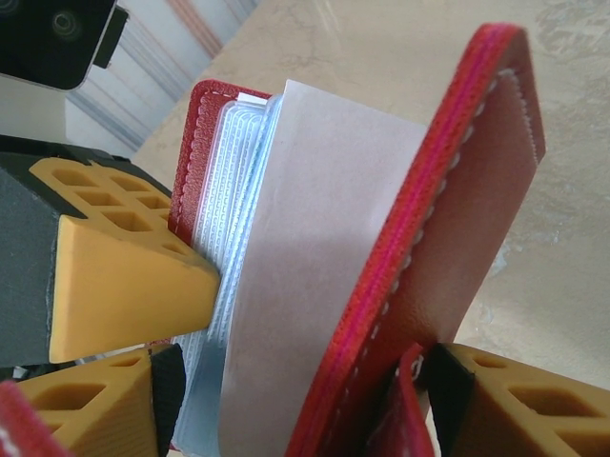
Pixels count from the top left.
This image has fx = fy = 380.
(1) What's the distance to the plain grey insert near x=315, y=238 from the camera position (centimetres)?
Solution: 9.0
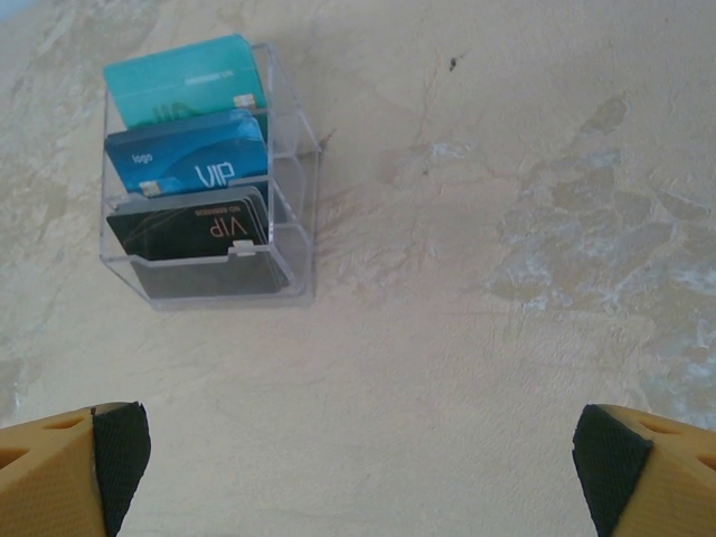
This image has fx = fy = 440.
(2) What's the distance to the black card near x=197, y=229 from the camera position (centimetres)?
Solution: 22.0
